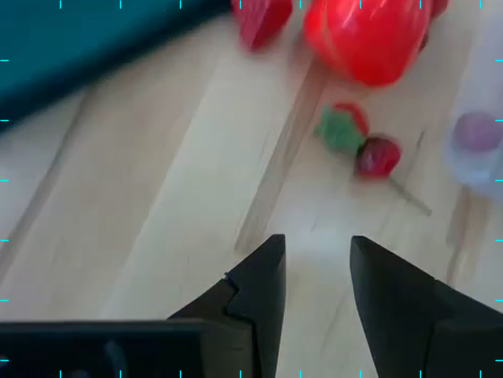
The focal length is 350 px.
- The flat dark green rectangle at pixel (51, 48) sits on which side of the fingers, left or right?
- I'm going with left.
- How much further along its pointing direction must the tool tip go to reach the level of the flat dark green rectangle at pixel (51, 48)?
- The flat dark green rectangle at pixel (51, 48) is 6.8 centimetres ahead.
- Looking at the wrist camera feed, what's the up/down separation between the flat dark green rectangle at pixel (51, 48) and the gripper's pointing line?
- 6.3 centimetres up in the wrist view.
